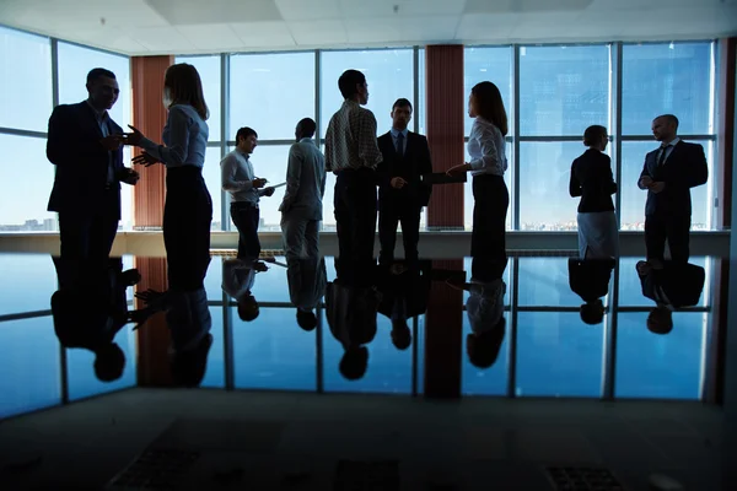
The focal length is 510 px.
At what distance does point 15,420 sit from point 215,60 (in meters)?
11.5

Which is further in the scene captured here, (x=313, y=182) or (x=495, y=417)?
(x=313, y=182)

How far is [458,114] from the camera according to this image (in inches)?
400

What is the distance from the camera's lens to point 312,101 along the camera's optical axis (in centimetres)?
1064

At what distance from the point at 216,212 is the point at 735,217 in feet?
33.6

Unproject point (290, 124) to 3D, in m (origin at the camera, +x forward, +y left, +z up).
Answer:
(10.77, 1.66, 2.57)

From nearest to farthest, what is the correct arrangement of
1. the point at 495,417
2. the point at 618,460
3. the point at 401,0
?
the point at 618,460
the point at 495,417
the point at 401,0

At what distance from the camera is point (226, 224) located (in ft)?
36.4

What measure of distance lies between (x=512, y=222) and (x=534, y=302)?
375 inches

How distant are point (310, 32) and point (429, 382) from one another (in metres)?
9.80

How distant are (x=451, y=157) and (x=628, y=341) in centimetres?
963

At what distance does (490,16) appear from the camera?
8.66m

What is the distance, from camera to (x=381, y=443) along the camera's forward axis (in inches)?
16.6

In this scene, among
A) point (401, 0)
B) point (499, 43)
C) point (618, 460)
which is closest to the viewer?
point (618, 460)

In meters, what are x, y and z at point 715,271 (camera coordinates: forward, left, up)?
(2.37, -1.62, -0.12)

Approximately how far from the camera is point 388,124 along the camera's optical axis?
10867 millimetres

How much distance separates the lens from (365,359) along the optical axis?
753mm

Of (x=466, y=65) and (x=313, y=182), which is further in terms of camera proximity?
(x=466, y=65)

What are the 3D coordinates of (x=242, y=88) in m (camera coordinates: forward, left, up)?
(10.82, 2.69, 3.34)

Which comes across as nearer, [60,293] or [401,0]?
[60,293]

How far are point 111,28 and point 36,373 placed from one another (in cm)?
1038

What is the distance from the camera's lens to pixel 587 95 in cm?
1037

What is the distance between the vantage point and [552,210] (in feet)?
34.8
